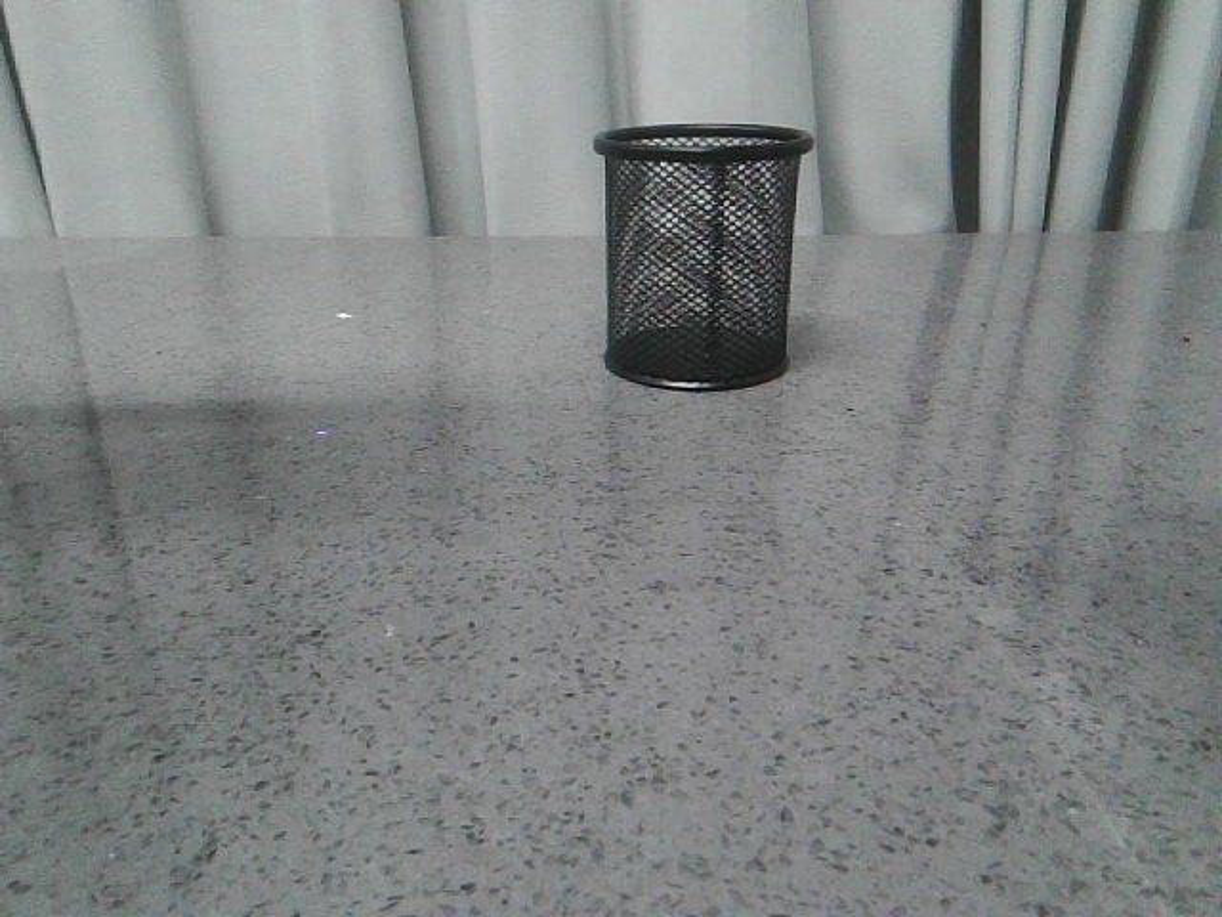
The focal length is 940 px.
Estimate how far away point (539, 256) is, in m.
0.679
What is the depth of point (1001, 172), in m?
0.668
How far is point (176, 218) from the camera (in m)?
0.666
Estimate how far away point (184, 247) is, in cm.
67.3
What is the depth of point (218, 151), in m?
0.694
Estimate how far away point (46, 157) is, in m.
0.651
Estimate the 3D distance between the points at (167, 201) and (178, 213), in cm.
1.0
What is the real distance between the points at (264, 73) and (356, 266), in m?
0.151
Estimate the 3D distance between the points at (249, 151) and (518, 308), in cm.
23.0
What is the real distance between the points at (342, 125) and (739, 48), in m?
0.271
